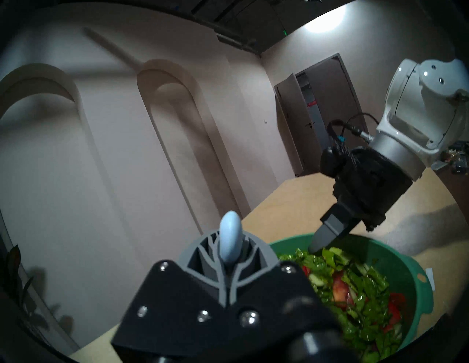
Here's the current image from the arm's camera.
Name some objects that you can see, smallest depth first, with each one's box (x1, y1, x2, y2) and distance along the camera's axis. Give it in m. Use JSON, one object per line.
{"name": "green vegetable salad", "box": [279, 247, 405, 363], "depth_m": 0.158}
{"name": "red tomato piece", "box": [332, 271, 349, 302], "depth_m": 0.170}
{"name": "brown door", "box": [304, 56, 368, 148], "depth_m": 3.446}
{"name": "brown door", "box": [275, 74, 321, 175], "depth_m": 3.909}

